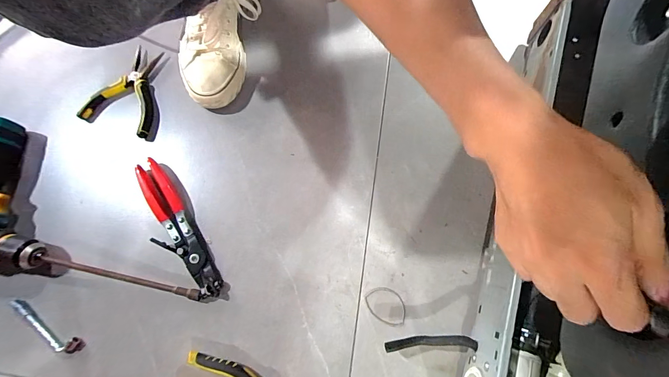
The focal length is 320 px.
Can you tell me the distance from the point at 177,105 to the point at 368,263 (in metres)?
0.37

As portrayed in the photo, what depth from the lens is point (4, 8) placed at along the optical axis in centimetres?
15.6

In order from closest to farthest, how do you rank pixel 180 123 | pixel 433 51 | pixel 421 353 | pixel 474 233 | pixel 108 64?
pixel 433 51 → pixel 421 353 → pixel 474 233 → pixel 180 123 → pixel 108 64

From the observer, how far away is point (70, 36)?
0.18 metres

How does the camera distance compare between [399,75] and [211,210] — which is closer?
[211,210]

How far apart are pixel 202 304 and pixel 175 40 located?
0.41 m

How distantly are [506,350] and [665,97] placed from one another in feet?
0.79

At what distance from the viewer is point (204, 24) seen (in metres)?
0.45

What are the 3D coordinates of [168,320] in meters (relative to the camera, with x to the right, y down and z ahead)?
(-0.207, 0.164, 0.398)

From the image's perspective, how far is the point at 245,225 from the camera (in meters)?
0.44

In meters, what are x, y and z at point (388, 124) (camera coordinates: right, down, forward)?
(0.081, -0.096, 0.480)

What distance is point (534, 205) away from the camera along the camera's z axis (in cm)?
19.6

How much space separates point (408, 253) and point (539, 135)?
0.27 meters

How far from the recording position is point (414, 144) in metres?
0.47

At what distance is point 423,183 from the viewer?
1.491 ft

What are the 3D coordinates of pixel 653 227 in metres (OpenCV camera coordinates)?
(0.171, 0.021, 0.171)

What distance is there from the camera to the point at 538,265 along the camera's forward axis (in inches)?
8.10

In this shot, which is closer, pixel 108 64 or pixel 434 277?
pixel 434 277

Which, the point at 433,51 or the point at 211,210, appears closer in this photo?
the point at 433,51

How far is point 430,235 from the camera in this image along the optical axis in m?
0.44

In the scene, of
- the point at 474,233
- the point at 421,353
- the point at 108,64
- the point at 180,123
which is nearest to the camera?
the point at 421,353

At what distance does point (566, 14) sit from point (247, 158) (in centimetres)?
45.2

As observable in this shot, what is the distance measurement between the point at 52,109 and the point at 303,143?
15.03 inches
